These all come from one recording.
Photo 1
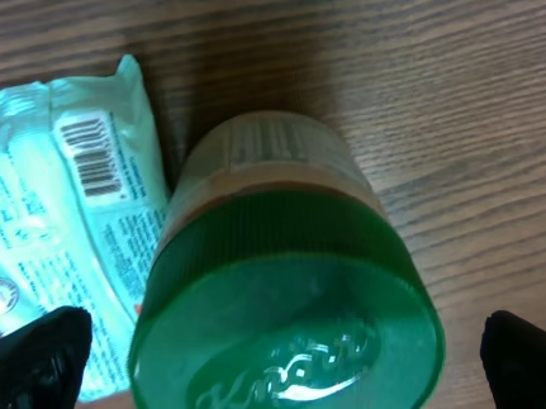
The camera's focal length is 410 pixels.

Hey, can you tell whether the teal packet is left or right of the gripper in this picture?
left
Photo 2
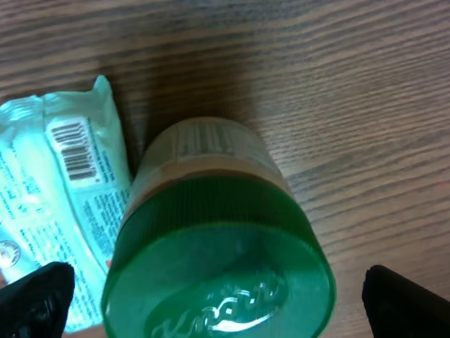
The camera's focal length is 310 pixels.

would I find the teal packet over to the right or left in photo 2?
left
